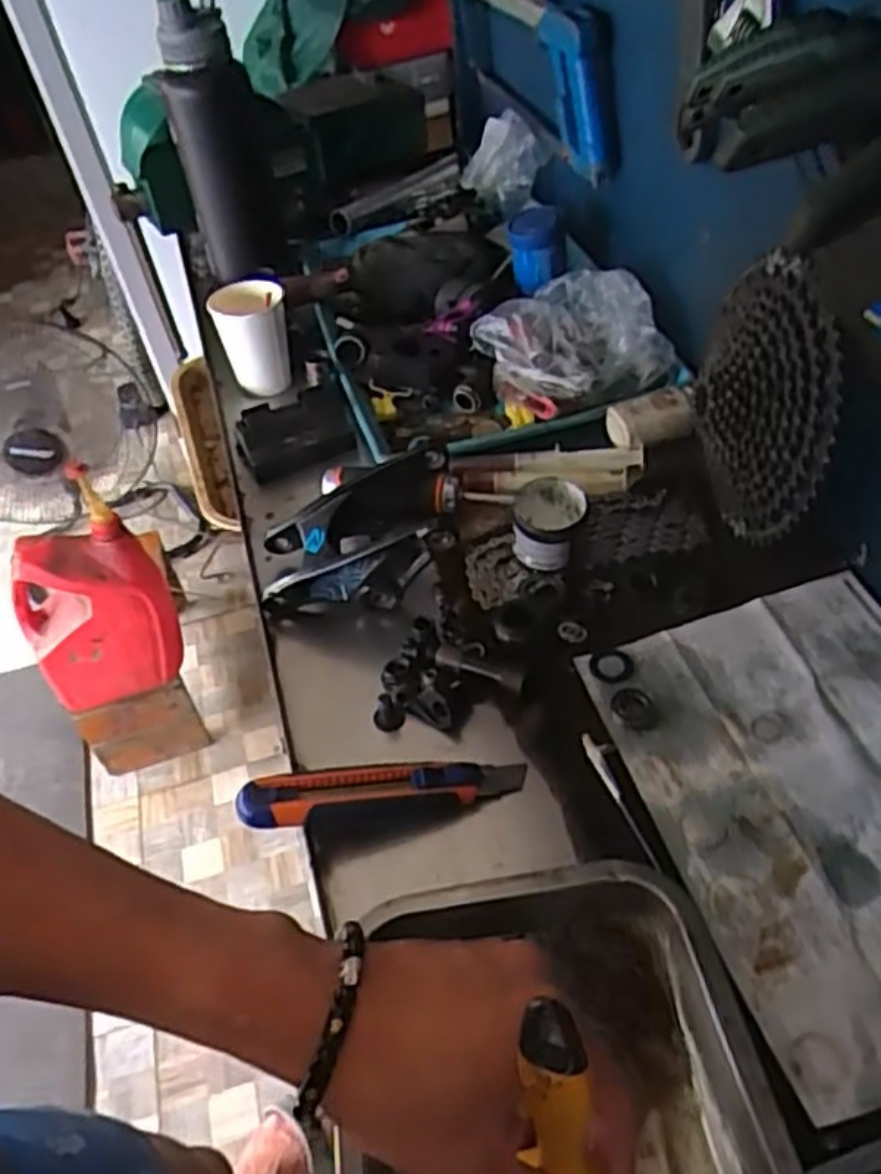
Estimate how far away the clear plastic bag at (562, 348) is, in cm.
79.3
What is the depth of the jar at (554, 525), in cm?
66.5
